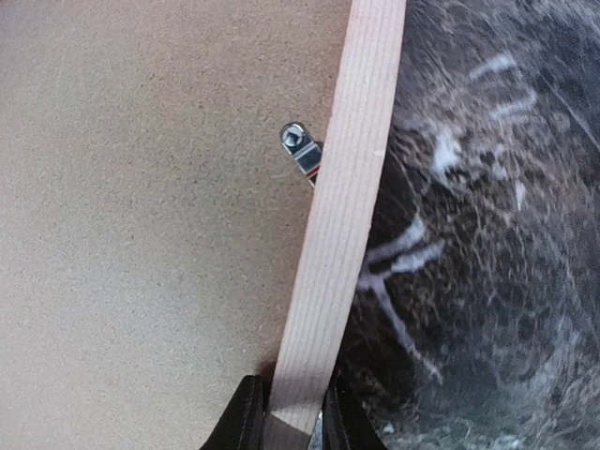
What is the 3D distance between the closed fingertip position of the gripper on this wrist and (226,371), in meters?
0.024

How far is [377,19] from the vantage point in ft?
0.268

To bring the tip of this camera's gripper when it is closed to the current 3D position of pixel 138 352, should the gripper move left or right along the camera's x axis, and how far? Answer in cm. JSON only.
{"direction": "left", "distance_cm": 5.8}

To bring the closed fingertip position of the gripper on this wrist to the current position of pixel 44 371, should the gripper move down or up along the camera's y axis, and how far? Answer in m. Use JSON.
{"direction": "down", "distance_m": 0.022}

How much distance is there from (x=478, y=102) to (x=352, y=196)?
0.199ft

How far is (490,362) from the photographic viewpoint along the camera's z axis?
0.093 m

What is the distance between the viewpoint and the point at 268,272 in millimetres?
97

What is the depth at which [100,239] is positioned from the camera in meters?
0.106

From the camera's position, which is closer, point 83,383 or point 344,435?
point 344,435

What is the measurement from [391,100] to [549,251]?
78 millimetres

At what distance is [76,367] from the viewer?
11.3cm

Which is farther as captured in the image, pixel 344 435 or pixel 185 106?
pixel 185 106

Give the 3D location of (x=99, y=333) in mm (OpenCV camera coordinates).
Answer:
(-77, 43, 109)

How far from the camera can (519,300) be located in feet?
0.298

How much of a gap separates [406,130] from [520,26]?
72mm

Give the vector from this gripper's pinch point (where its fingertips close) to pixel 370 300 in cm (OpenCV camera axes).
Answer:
(2.5, -2.8, 0.6)

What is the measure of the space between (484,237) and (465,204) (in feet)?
0.042

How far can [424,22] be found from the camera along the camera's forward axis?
94mm

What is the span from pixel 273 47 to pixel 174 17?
0.046m

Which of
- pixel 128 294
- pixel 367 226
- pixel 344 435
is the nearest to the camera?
pixel 344 435

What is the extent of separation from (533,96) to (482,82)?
22 mm

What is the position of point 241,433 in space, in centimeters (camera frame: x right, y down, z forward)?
(-1.1, 4.7, 6.2)

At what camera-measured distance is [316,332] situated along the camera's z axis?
82mm

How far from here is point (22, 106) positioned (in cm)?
11.5

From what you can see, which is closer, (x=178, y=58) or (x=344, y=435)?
(x=344, y=435)

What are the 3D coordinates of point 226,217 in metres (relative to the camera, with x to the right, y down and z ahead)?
(-0.020, -0.002, 0.098)

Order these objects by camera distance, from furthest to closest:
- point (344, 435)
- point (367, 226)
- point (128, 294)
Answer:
point (128, 294), point (367, 226), point (344, 435)
